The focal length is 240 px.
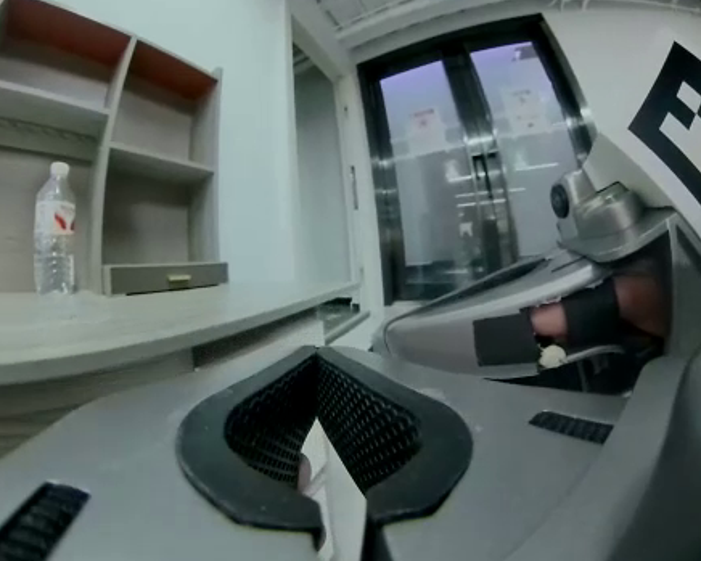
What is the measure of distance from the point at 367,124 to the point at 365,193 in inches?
27.67

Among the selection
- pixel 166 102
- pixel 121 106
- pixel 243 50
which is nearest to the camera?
pixel 121 106

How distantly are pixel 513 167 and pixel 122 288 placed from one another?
230.0 cm

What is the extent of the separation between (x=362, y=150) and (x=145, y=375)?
1.961 meters

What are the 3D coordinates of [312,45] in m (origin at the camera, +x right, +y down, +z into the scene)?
(-0.216, -1.688, 1.249)

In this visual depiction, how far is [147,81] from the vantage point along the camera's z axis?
352mm

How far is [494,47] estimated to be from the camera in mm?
1448

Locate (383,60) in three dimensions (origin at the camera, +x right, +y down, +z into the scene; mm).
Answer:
(411, -2110, 1800)

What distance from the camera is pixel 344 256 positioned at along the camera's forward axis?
2080mm

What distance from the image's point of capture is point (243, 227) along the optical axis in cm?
73.6

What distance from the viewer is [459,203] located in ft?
6.100

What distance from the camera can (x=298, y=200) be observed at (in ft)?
3.230

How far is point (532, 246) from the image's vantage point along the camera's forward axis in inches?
66.55

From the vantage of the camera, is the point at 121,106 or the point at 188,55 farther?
the point at 188,55

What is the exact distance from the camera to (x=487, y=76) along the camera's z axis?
5.073ft

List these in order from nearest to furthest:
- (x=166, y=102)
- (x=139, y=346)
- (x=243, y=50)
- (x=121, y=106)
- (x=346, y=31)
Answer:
(x=139, y=346)
(x=121, y=106)
(x=166, y=102)
(x=243, y=50)
(x=346, y=31)

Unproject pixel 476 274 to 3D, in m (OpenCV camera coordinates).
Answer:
(0.999, -0.024, 1.889)

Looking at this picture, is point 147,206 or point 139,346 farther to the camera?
point 147,206

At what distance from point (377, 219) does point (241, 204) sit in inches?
57.27

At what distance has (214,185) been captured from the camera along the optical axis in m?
0.484

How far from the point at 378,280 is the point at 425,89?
1.771 m

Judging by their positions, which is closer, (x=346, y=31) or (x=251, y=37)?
(x=251, y=37)

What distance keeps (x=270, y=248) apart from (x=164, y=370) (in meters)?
0.740
